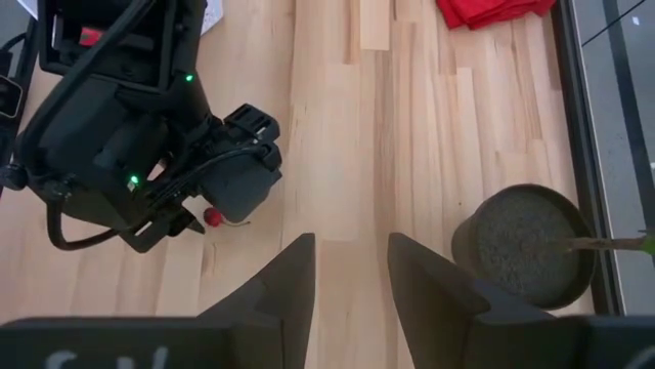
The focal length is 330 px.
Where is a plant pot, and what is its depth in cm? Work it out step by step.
Location: (524, 246)
Edge pixels: (474, 212), (592, 273)
Size in pixels = √((592 − 474)² + (273 − 212)²) = 133 px
Physical size ≈ 12.4 cm
Distance from the camera = focal length × physical size ÷ size in pixels = 330 × 12.4 ÷ 133 = 30.8 cm
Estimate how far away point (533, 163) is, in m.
0.445
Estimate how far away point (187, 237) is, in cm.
39.3
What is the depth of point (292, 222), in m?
0.405
